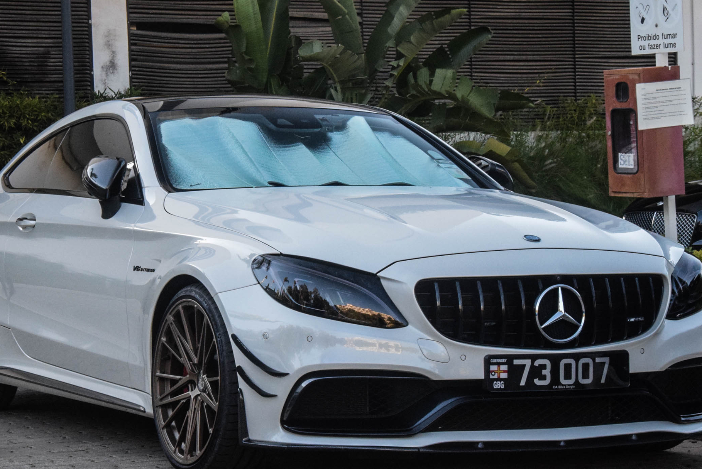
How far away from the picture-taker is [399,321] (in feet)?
15.6

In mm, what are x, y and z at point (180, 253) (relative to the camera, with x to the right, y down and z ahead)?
(-700, 78, 5316)

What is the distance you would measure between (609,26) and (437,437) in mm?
16438

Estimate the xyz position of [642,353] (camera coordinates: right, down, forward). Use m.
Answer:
(1.12, 0.45, 5.05)

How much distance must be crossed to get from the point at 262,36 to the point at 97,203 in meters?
8.71

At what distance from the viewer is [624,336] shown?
16.6ft

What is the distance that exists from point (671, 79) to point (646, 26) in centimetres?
45

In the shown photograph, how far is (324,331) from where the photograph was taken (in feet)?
15.6

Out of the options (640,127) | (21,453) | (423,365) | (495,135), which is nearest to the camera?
(423,365)

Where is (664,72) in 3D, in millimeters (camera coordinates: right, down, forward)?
(2155, -1117, 9037)

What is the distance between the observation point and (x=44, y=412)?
7408mm

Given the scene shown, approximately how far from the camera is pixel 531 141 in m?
16.3

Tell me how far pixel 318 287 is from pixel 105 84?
13.0 m

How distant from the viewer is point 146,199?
580cm

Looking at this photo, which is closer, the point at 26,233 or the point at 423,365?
the point at 423,365

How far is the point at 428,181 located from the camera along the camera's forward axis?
6370 mm

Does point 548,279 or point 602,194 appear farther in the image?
point 602,194

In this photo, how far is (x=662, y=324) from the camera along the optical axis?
516 cm

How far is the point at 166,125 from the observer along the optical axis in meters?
6.26

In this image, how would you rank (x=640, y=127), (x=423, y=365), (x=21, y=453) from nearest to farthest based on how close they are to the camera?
1. (x=423, y=365)
2. (x=21, y=453)
3. (x=640, y=127)

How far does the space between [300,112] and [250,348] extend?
2.01 metres

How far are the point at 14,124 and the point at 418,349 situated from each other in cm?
1196

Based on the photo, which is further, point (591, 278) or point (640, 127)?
point (640, 127)
